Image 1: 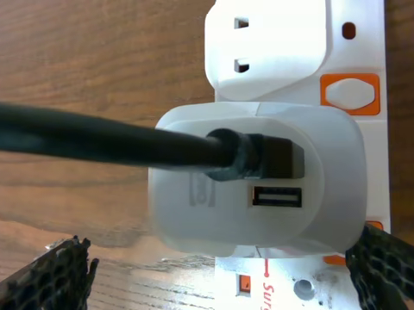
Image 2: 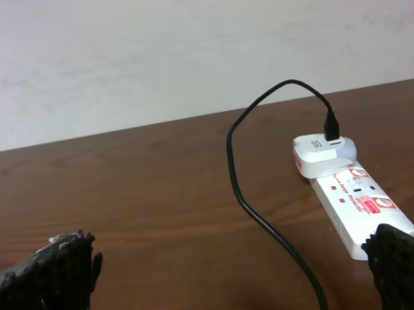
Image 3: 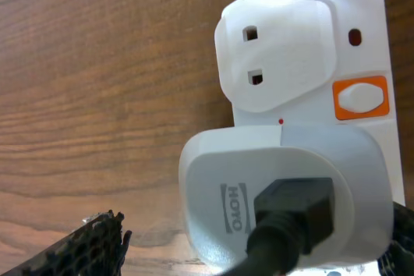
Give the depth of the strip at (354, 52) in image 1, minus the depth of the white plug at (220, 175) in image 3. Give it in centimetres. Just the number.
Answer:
2.1
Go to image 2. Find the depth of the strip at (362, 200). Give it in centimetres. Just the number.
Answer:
29.2
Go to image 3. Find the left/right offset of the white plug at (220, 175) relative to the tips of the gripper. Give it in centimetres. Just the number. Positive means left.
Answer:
0.4
